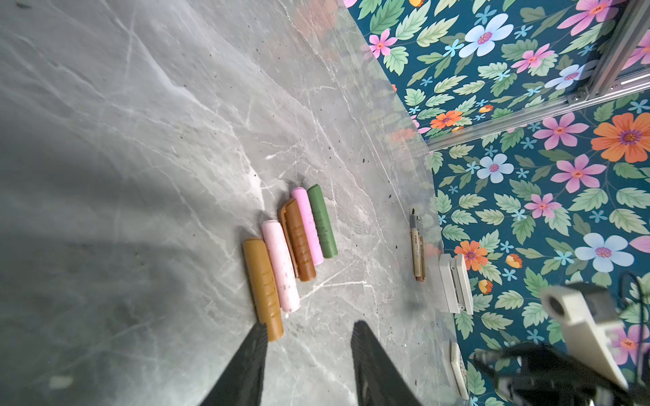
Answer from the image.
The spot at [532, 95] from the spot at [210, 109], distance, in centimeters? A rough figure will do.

85 centimeters

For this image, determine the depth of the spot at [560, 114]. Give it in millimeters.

640 millimeters

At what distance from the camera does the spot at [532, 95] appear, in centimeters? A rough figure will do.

62 centimeters

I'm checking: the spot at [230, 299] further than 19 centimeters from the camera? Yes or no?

no

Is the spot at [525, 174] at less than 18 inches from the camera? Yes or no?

no

